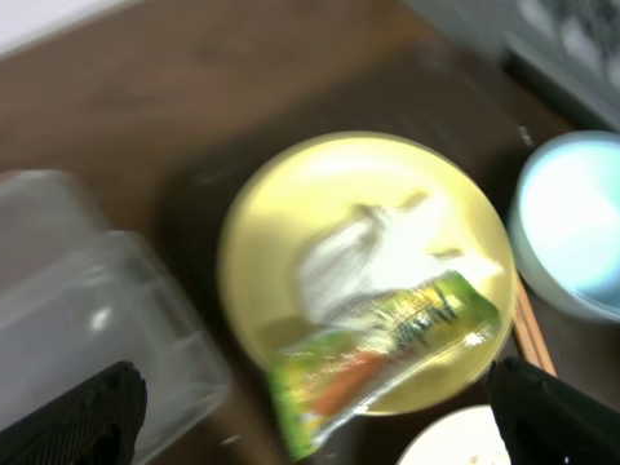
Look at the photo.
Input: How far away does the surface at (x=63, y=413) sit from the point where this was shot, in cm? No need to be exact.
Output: 7 cm
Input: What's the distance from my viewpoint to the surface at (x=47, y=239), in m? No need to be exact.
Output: 0.29 m
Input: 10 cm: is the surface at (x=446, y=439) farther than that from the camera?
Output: Yes
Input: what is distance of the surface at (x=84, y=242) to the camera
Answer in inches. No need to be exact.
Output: 11 in
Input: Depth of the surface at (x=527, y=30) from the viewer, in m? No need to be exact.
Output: 0.31 m
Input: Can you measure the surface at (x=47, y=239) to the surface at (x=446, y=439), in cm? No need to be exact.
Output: 28 cm
